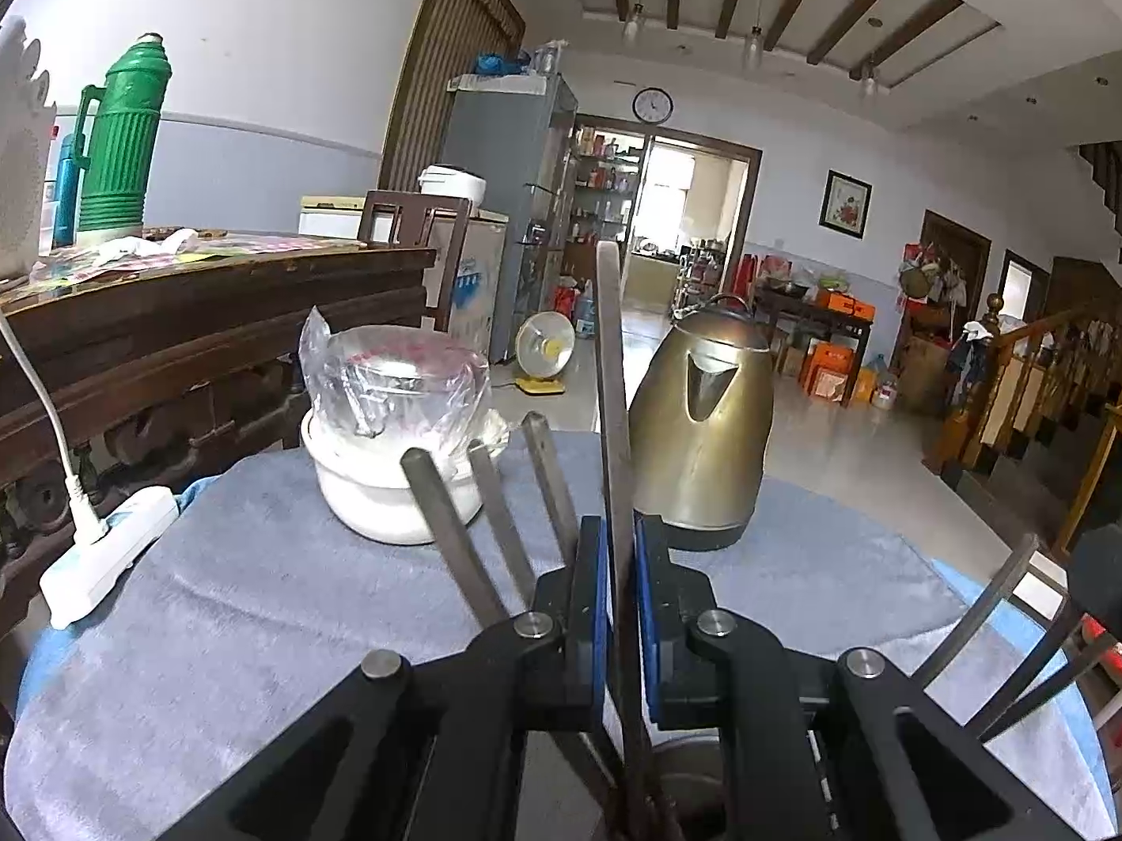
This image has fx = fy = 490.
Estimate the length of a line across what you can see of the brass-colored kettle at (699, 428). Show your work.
Real size ≈ 24.0 cm
Endpoints: (696, 551), (704, 305)
Size in pixels = √((704 - 696)² + (551 - 305)²) = 246 px
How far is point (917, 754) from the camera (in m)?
0.046
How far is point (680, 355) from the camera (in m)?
0.438
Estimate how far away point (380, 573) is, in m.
0.333
